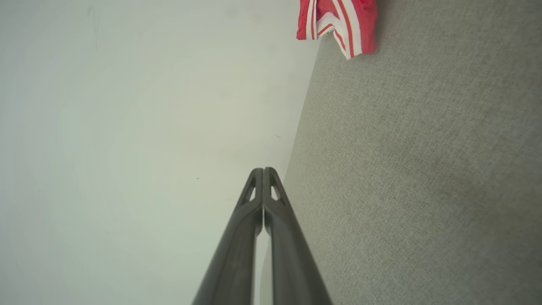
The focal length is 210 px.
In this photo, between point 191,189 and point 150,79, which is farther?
point 191,189

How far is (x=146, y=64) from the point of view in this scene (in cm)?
54.1

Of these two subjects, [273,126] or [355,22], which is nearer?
[355,22]

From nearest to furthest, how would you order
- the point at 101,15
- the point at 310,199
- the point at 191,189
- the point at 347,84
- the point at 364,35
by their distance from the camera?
1. the point at 364,35
2. the point at 347,84
3. the point at 310,199
4. the point at 101,15
5. the point at 191,189

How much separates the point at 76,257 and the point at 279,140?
0.852m

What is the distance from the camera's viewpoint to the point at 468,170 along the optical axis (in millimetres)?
122

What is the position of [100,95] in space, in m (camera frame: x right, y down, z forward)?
(-0.472, -0.203, 0.559)

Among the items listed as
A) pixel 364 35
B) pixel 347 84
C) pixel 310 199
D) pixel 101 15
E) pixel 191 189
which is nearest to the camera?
pixel 364 35

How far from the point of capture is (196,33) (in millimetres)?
523

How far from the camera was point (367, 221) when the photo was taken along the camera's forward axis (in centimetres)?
19.8

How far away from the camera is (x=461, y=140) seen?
0.128m

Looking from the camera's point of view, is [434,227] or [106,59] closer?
[434,227]

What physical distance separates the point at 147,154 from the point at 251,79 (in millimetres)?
397

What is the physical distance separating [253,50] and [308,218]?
463 millimetres

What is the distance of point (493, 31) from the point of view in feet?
0.375

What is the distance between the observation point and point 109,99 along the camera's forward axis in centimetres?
56.8

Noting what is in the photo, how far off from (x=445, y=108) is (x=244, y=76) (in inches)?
20.56

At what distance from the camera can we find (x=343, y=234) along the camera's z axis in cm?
23.2

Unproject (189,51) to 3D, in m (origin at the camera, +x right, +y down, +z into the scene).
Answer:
(-0.212, -0.307, 0.539)

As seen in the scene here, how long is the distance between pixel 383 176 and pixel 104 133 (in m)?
0.741

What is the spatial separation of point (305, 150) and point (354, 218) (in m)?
0.198

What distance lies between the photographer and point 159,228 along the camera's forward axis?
766 millimetres

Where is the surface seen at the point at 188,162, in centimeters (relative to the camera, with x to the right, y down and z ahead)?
(-26.6, -2.0, 66.7)
